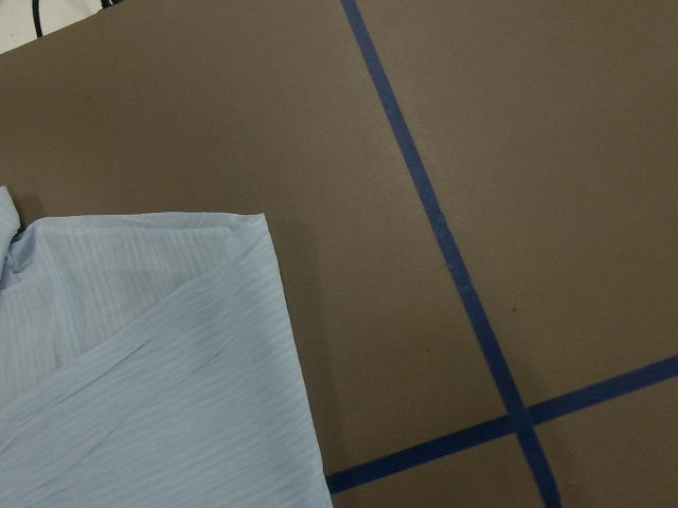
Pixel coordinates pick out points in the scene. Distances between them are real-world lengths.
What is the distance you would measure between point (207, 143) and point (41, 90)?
14.9 cm

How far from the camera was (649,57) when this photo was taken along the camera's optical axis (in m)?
0.31

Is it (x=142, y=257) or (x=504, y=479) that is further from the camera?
(x=142, y=257)

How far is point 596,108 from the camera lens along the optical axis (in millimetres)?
305

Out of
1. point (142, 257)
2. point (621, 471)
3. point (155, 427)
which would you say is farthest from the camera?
point (142, 257)

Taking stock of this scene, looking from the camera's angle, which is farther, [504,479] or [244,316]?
[244,316]

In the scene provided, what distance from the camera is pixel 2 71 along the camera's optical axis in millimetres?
386

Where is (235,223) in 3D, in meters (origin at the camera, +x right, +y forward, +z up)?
(-0.068, 0.316, 0.018)

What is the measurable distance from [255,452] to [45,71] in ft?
1.08

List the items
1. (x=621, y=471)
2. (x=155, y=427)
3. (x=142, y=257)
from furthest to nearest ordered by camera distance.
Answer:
1. (x=142, y=257)
2. (x=155, y=427)
3. (x=621, y=471)

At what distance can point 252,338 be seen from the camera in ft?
0.95

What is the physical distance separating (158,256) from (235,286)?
0.06 metres

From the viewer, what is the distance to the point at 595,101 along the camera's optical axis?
306 millimetres

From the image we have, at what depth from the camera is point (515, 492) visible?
250 mm

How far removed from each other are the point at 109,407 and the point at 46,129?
0.701 feet

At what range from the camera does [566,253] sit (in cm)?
28.1

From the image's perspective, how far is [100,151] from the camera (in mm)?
350

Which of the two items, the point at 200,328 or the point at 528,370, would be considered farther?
the point at 200,328

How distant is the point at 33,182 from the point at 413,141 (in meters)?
0.27

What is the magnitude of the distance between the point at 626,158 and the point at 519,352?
0.445ft

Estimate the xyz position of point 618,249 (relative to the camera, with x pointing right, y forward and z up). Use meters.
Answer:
(0.158, 0.278, 0.002)

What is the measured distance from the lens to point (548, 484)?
24.9 centimetres

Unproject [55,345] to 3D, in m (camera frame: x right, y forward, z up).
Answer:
(-0.180, 0.309, -0.059)
